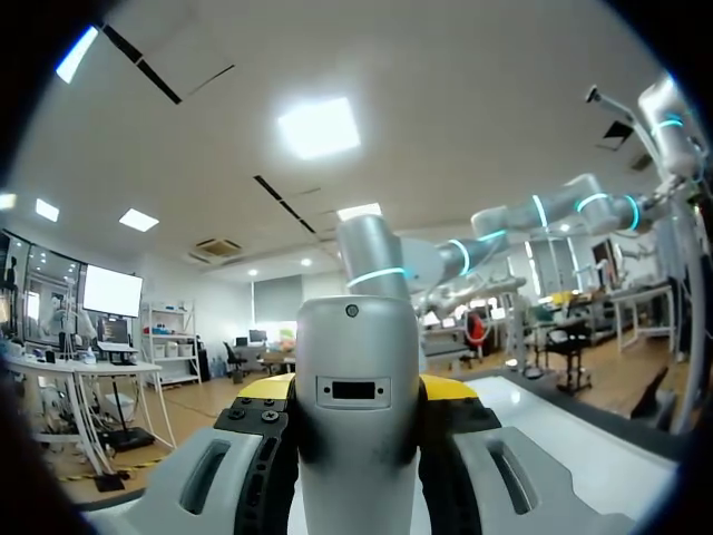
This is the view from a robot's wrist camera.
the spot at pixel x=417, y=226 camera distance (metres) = 4.05
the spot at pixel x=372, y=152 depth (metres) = 2.19
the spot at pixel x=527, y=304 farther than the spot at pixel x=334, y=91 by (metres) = 0.72
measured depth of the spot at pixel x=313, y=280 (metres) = 5.43
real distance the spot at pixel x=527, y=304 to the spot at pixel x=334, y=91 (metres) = 2.80
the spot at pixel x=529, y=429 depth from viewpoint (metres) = 0.25
